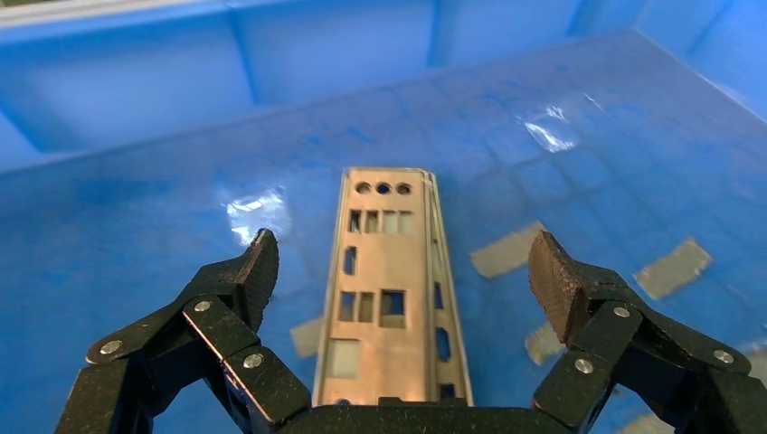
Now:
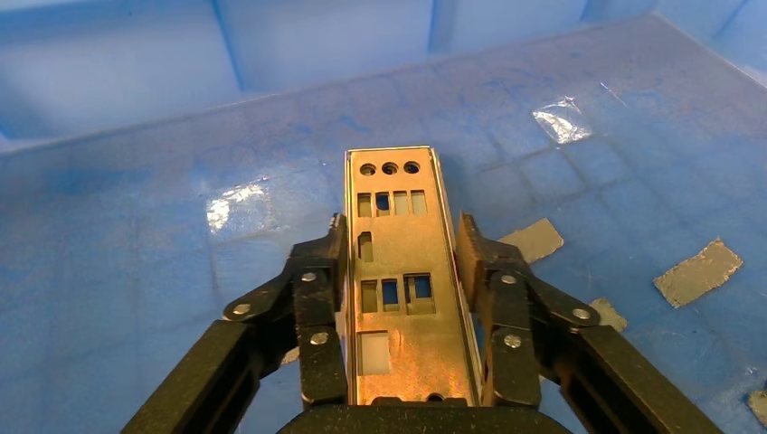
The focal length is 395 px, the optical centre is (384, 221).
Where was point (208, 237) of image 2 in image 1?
[232, 243]
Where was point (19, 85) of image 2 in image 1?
[54, 102]
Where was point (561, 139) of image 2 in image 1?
[551, 148]
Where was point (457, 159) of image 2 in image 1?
[458, 167]
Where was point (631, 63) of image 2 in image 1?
[614, 77]
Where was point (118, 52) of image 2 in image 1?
[145, 71]
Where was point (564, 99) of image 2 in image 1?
[554, 110]
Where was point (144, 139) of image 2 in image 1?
[166, 150]
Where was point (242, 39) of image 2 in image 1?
[259, 57]
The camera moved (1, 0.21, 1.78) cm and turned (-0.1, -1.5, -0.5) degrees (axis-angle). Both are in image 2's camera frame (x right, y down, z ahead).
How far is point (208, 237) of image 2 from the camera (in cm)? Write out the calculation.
In image 1: (232, 243)
Lens distortion: small
Corrected for the turn = (232, 243) rotated by (0.1, 1.5, 0.5) degrees = (244, 241)
Parallax in x = 244 - 208 = 36 px
Pixels from centre = 244 - 384 = -140 px
Depth = (focal length * move right - pixels from centre * move ahead) / parallax = (395 * 1 - (-140) * 1.78) / 36 = (395 - (-249.2)) / 36 = 644.2 / 36 = 17.9 cm
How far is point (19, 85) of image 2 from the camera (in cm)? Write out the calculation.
In image 1: (54, 102)
Lens distortion: small
Corrected for the turn = (54, 102) rotated by (0.1, 1.5, 0.5) degrees = (72, 101)
Parallax in x = 72 - 19 = 53 px
Pixels from centre = 72 - 384 = -312 px
Depth = (focal length * move right - pixels from centre * move ahead) / parallax = (395 * 1 - (-312) * 1.78) / 53 = (395 - (-555.36)) / 53 = 950.36 / 53 = 17.9 cm
